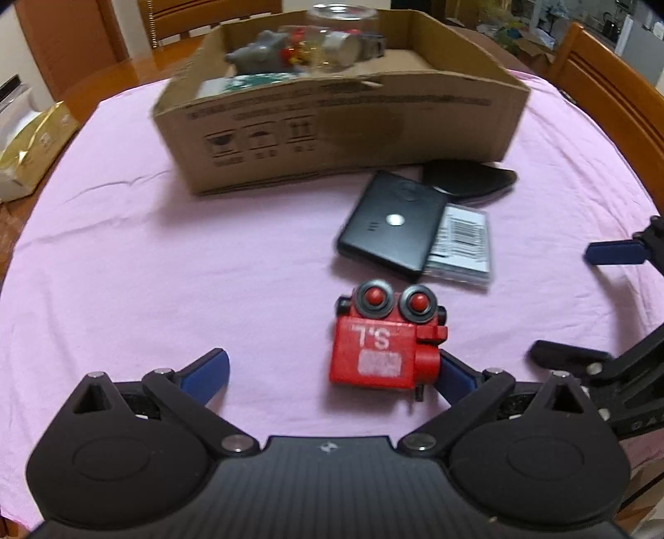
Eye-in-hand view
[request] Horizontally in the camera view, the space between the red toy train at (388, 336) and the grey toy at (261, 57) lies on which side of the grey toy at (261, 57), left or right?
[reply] right
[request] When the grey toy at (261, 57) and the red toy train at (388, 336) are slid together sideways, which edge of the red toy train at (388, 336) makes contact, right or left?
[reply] left
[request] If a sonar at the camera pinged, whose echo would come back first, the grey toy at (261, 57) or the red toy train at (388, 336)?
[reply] the red toy train
